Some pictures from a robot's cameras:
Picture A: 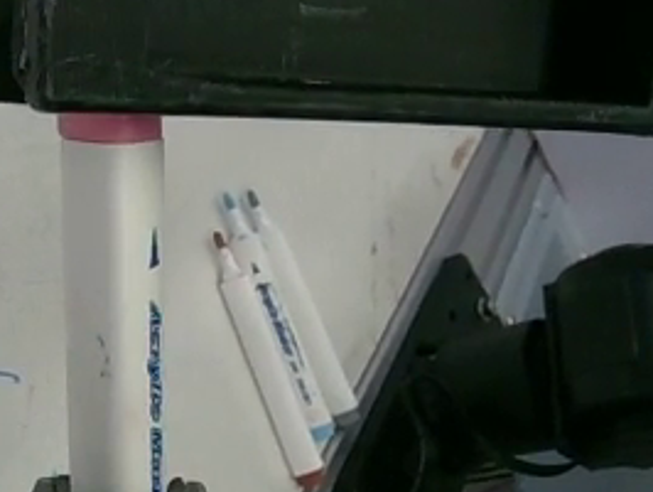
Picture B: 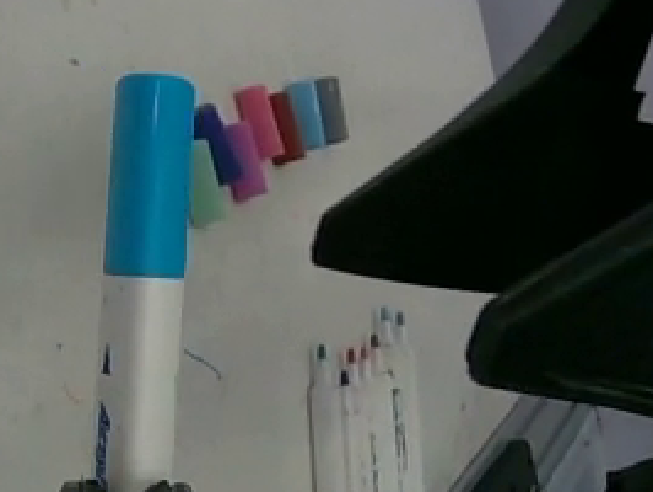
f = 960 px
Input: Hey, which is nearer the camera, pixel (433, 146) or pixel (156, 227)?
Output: Between pixel (433, 146) and pixel (156, 227), the lens is nearest to pixel (156, 227).
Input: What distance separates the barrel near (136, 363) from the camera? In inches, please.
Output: The barrel near (136, 363) sits 5.3 inches from the camera.
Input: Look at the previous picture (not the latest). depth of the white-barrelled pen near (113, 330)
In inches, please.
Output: The estimated depth of the white-barrelled pen near (113, 330) from the camera is 4.4 inches.
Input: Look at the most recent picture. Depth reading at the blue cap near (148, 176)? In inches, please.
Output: The blue cap near (148, 176) is at a depth of 5.4 inches.
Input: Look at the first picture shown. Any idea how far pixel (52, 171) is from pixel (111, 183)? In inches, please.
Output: Pixel (52, 171) and pixel (111, 183) sit about 9.4 inches from each other.
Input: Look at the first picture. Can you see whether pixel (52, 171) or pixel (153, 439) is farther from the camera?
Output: Of the pair pixel (52, 171) and pixel (153, 439), the one farther out is pixel (52, 171).
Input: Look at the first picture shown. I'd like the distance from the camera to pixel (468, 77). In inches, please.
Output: The distance from the camera to pixel (468, 77) comes out to 5.0 inches.
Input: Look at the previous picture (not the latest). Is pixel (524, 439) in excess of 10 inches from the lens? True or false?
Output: true
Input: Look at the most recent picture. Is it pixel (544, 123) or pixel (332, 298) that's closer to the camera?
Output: Of pixel (332, 298) and pixel (544, 123), the one nearer the lens is pixel (544, 123).
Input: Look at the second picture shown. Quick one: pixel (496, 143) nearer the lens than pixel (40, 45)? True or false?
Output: true
